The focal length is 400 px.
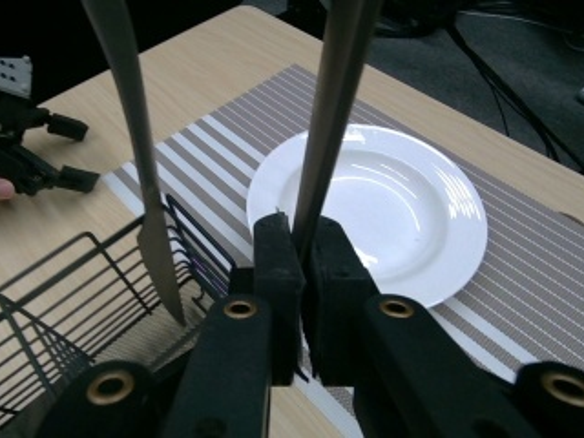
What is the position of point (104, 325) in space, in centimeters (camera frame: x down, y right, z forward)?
(8.8, -15.5, 31.5)

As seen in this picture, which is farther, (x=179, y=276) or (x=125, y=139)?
(x=125, y=139)

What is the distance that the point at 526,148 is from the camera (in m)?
0.463

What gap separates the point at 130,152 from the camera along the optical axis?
0.441 metres

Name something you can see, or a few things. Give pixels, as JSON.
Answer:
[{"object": "fork", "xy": [334, 101]}]

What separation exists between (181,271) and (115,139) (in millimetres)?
203

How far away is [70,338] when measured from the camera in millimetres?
315

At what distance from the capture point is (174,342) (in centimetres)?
31.8

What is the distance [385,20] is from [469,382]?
6.525 ft

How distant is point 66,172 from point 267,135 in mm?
218

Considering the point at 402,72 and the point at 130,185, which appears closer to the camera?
the point at 130,185

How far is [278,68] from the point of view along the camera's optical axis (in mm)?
538

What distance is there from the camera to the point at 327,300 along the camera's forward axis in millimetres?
76

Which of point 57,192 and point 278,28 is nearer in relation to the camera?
point 57,192

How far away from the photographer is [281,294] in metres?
0.077

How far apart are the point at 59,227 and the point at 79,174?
57mm

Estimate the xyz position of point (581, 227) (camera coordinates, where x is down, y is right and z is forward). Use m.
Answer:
(0.008, 0.275, 0.401)

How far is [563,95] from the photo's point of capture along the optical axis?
1.516m
